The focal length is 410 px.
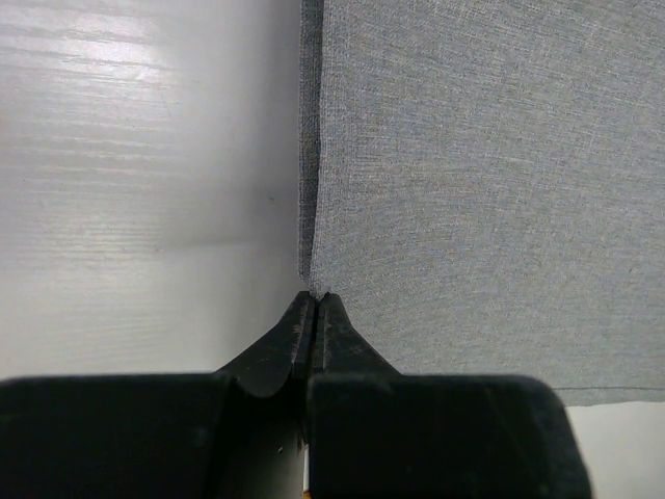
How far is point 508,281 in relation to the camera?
216 mm

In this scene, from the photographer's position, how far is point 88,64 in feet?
0.441

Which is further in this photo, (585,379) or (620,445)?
(620,445)

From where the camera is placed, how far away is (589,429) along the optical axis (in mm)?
311

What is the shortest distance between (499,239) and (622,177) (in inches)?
3.07

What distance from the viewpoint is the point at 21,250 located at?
15.2cm

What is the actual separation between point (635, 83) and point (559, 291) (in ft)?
0.364

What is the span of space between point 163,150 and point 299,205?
0.055 metres

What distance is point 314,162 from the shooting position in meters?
0.162

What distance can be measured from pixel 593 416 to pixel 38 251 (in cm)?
36.4

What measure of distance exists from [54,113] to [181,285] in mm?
78

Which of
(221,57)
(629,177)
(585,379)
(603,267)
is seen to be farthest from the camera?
(585,379)

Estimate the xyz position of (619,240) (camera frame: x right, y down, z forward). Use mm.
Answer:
(163, -8, 230)

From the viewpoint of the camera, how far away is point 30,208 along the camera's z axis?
0.483 feet

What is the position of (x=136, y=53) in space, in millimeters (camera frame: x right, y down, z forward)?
(-68, -69, 137)

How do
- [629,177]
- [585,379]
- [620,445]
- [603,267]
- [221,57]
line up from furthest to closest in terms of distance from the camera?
[620,445], [585,379], [603,267], [629,177], [221,57]

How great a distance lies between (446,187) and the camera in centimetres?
18.2

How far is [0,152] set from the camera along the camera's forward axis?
0.452 feet

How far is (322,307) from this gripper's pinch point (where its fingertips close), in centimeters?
2.4

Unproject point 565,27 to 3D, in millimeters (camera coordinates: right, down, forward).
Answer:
(97, -96, 170)

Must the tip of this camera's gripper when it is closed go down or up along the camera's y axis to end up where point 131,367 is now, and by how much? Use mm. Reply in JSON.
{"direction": "down", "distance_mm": 35}

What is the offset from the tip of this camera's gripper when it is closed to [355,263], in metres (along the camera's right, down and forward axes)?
(0.015, -0.013, 0.032)

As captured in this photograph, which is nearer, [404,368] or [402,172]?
[402,172]

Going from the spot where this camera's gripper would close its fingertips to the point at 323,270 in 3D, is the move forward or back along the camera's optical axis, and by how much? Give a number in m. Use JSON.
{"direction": "forward", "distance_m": 0.028}

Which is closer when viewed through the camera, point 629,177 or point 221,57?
point 221,57

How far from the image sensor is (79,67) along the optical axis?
0.134 meters
